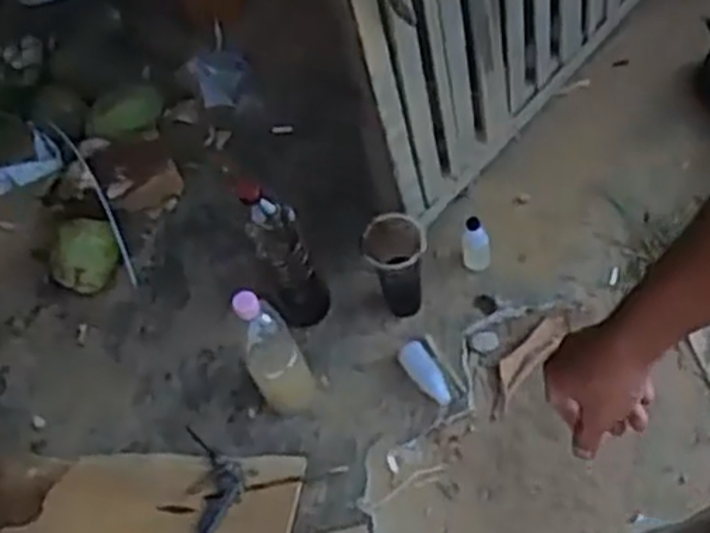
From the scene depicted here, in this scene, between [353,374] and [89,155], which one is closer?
[353,374]

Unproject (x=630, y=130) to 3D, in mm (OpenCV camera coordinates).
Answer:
(498, -247, 1650)

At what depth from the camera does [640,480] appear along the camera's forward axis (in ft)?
4.303

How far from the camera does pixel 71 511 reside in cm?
132.5

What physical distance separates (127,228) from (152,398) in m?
0.333

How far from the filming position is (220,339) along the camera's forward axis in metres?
1.464

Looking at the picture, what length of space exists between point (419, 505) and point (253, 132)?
0.755 metres

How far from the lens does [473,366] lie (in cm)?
140.2

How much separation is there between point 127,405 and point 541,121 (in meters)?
0.818

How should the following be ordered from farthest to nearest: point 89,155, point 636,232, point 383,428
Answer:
1. point 89,155
2. point 636,232
3. point 383,428

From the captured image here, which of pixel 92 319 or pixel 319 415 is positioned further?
pixel 92 319

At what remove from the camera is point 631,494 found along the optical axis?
4.288ft

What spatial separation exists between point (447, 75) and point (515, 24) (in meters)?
0.201

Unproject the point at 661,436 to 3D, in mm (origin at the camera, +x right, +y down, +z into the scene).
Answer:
(448, 249, 1333)

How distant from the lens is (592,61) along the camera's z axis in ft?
5.231

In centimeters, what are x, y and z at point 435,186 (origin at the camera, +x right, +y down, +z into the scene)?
(12.0, -12.0, 137.8)

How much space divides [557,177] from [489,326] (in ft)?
1.031

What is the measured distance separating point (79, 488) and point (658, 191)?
101.1 cm

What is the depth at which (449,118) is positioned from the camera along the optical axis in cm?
132.5

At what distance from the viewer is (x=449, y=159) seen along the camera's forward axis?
1381 mm

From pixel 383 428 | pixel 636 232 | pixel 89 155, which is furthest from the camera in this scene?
pixel 89 155

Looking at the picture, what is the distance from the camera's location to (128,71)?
181.9cm

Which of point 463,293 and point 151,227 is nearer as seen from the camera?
point 463,293
